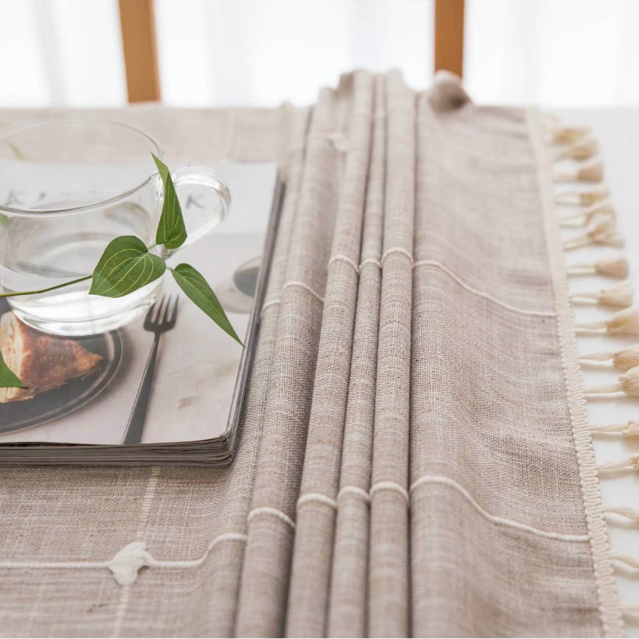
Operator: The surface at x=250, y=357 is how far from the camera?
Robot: 58 cm
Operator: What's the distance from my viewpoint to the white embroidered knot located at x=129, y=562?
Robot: 50 cm
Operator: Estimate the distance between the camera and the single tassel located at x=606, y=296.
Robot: 62 cm
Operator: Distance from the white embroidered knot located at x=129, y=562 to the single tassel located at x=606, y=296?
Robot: 30 cm
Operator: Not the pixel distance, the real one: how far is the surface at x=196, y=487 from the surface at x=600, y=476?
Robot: 19 cm
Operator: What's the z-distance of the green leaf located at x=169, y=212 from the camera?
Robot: 54 cm
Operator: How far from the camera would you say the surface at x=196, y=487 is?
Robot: 53 cm
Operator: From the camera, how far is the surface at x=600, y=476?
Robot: 53 cm
